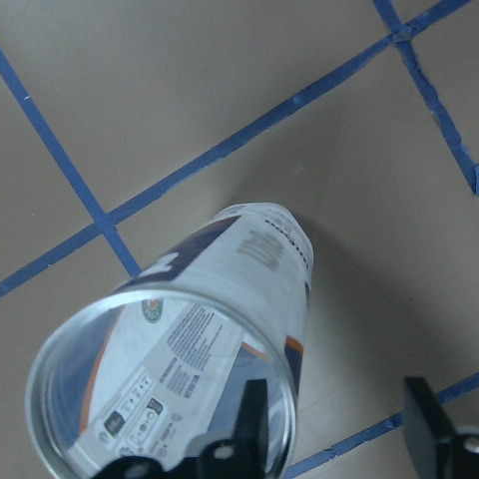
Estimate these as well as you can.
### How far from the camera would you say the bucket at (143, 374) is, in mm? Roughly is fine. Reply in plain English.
Around 191 mm.

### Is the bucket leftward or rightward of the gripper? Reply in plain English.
Easy: left.

